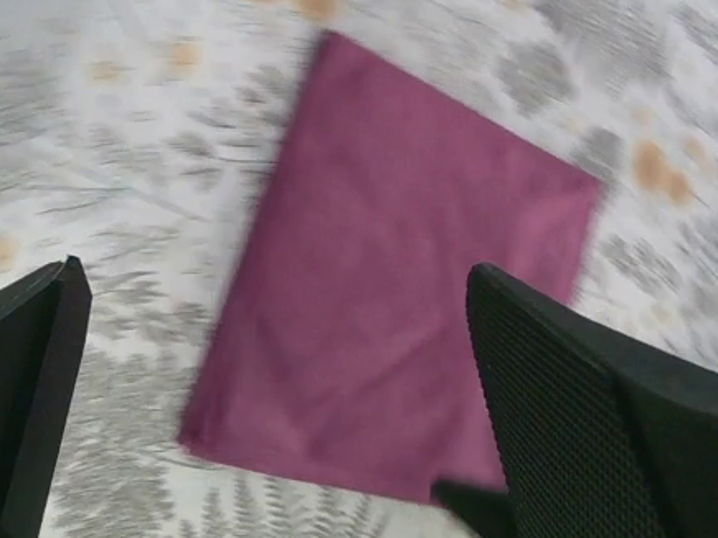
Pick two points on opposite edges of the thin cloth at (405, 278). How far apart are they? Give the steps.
Real size: about 24.3 cm
Edge pixels: (331, 484), (467, 110)
Size in the image = sqrt((467 - 331)^2 + (484 - 110)^2) = 398 px
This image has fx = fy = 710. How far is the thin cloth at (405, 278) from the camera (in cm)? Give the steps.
Depth = focal length * real size / size in the image = 710 * 24.3 / 398 = 43.3 cm
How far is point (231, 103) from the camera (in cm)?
38.1
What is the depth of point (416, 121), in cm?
43.5
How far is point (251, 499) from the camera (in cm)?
39.1
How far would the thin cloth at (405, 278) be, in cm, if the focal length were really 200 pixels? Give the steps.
Depth = focal length * real size / size in the image = 200 * 24.3 / 398 = 12.2 cm
